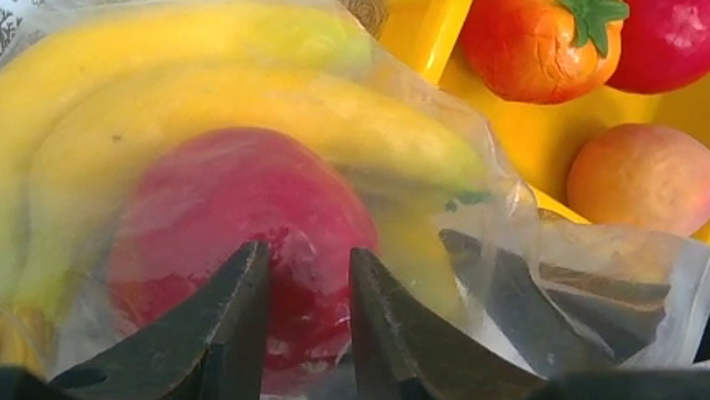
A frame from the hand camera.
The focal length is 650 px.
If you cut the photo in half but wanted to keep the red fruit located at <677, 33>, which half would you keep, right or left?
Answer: right
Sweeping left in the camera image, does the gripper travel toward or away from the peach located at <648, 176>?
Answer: away from
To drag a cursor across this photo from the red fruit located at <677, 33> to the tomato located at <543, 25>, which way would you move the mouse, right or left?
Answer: left
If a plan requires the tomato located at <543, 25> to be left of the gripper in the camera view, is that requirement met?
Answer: no
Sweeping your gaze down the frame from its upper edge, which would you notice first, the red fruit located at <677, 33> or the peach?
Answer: the red fruit
